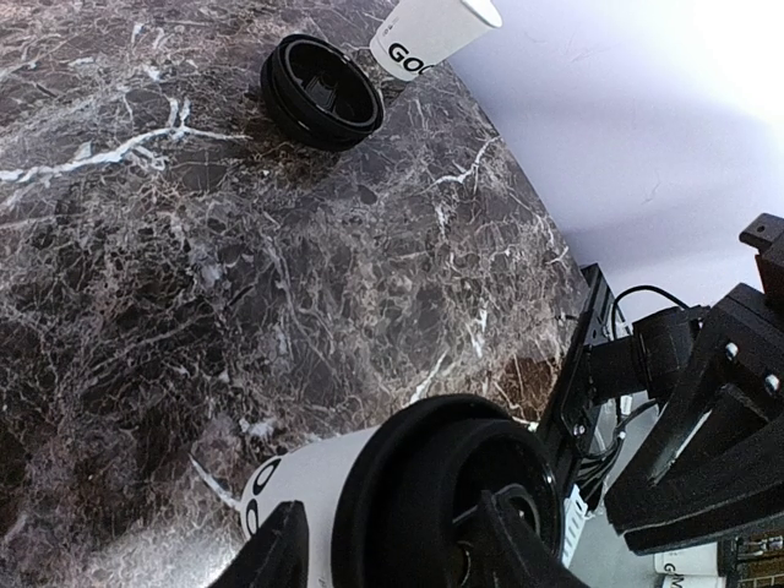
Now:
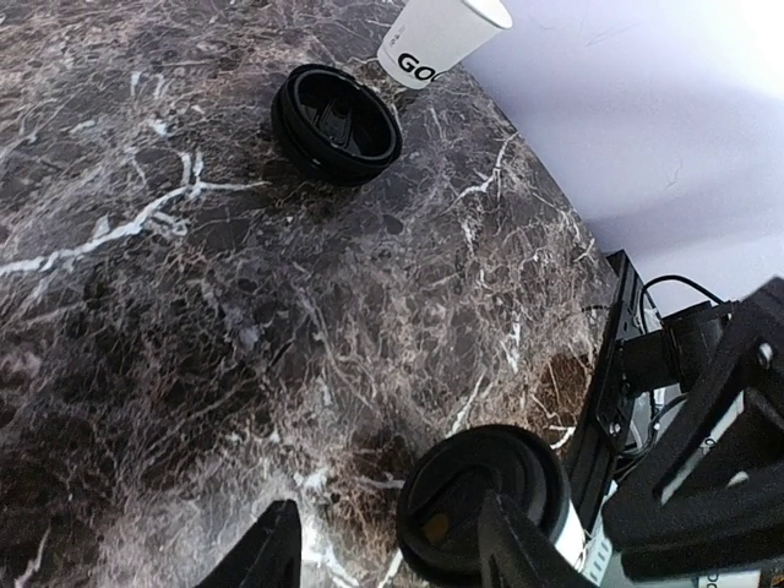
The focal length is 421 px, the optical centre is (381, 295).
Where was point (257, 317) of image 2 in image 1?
[222, 257]
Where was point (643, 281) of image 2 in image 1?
[615, 294]
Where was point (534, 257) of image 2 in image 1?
[506, 252]
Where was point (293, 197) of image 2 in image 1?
[272, 154]
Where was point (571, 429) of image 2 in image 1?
[534, 424]
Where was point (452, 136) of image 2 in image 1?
[434, 128]
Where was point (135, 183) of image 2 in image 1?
[122, 117]
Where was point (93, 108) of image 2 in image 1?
[94, 47]
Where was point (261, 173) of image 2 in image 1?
[244, 127]
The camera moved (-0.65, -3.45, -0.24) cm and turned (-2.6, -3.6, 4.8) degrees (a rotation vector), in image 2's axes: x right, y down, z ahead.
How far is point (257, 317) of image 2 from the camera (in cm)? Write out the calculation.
Same point in image 1: (222, 257)
Lens distortion: too large to triangulate
Estimated depth ≈ 21.3 cm
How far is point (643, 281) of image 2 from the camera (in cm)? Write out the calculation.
Same point in image 1: (615, 294)
Lens distortion: too large to triangulate
Estimated depth ≈ 56.9 cm
